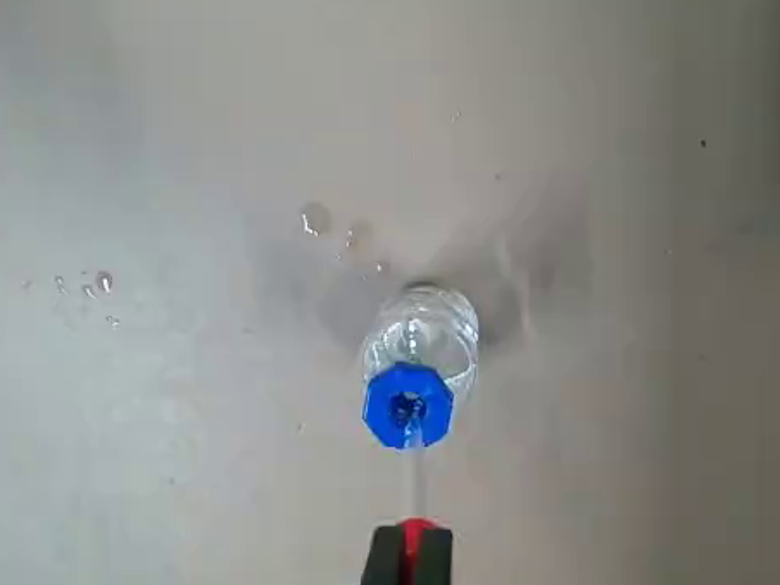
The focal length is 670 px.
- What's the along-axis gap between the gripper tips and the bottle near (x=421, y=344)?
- 0.134 metres
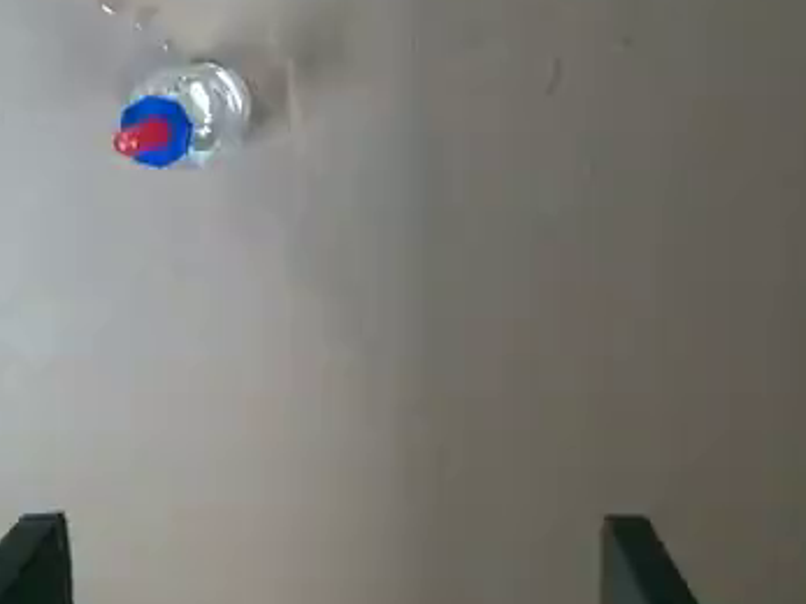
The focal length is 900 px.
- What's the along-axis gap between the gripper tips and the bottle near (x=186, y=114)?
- 0.308 metres
